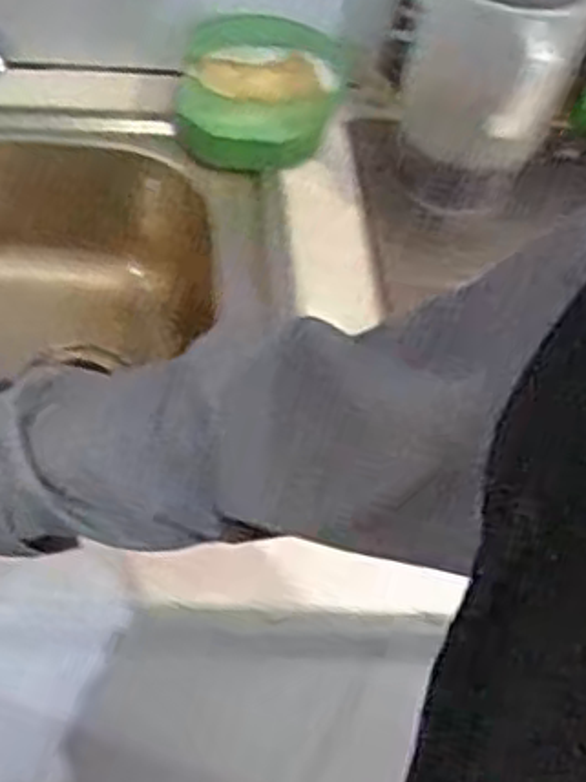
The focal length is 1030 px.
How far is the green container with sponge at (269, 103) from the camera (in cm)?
100.2
